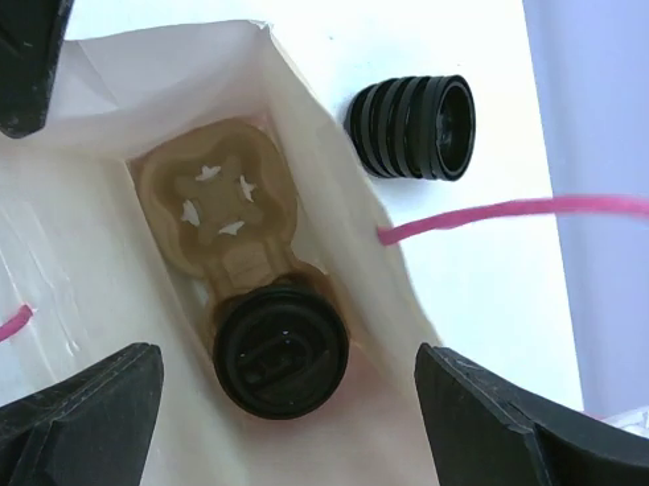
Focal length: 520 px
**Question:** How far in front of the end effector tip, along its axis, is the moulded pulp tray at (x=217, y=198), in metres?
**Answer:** 0.217 m

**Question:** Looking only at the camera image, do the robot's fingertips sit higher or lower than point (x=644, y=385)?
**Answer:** higher

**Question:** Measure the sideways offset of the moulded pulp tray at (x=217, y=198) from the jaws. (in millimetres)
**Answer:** 53 mm to the left

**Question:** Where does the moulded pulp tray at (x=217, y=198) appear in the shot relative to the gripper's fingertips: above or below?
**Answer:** above

